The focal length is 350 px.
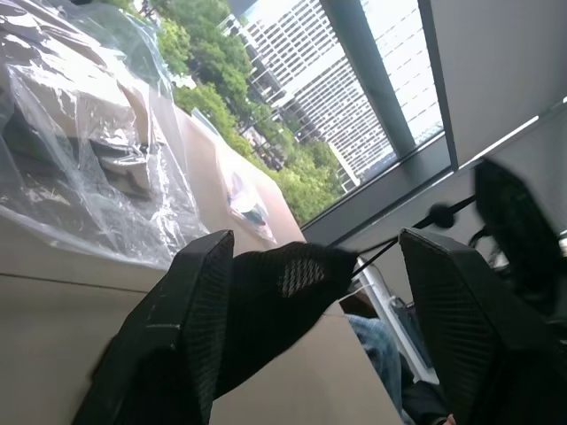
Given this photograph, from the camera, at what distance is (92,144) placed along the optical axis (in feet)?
0.89

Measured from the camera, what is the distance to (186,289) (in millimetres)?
67

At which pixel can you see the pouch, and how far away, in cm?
(284, 300), 11.8 cm

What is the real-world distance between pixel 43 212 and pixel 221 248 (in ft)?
0.58

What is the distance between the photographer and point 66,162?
0.781 ft

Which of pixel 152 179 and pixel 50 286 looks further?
pixel 152 179

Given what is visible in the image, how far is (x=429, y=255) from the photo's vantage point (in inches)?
3.29

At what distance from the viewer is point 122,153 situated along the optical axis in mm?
310

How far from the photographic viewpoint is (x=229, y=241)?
0.334 feet

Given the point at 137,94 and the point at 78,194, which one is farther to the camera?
the point at 137,94

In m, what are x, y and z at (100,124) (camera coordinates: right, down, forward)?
(-0.155, -0.076, 0.293)

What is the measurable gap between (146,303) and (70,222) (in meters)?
0.20

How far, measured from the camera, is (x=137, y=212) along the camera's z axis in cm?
30.8

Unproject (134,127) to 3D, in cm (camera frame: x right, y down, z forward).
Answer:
(-14.6, -8.5, 33.9)

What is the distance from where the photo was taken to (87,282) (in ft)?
0.77

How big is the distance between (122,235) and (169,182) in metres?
0.12

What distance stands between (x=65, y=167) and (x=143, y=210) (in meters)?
0.09

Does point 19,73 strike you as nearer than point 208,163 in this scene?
Yes
